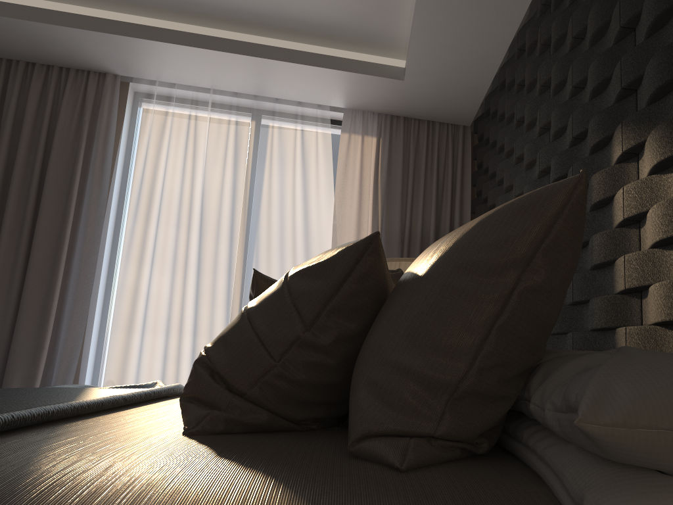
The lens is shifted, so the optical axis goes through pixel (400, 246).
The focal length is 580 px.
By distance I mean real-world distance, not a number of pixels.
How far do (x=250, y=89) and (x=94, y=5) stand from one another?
1001mm

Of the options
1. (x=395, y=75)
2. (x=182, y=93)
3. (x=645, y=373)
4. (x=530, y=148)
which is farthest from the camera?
(x=182, y=93)

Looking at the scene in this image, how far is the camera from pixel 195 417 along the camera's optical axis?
1.08 m

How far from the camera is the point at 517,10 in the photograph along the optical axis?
2.88m

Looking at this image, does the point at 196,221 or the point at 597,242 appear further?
the point at 196,221

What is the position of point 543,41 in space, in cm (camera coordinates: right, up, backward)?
(64, 92, -258)

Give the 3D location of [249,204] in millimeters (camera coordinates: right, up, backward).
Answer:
(-1027, 290, -3940)

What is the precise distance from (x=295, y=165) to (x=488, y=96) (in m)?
1.40

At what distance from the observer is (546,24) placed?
101 inches

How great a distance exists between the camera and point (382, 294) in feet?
3.80

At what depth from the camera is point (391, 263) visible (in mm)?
2749

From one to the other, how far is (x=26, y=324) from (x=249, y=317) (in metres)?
2.83

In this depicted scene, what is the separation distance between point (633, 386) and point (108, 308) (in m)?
3.60

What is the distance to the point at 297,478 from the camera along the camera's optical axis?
0.77 metres

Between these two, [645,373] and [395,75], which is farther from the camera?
[395,75]

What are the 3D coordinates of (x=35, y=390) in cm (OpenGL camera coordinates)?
(-103, -41, -163)

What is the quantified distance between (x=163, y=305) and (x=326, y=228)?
1167 millimetres

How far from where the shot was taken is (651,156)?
1.50 meters

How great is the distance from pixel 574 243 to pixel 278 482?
1.91 ft

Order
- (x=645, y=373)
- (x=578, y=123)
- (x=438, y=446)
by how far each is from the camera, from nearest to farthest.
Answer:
(x=645, y=373) < (x=438, y=446) < (x=578, y=123)

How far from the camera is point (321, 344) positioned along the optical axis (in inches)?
44.3

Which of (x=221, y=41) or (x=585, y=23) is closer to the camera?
(x=585, y=23)

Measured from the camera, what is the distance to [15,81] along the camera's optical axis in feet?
11.9
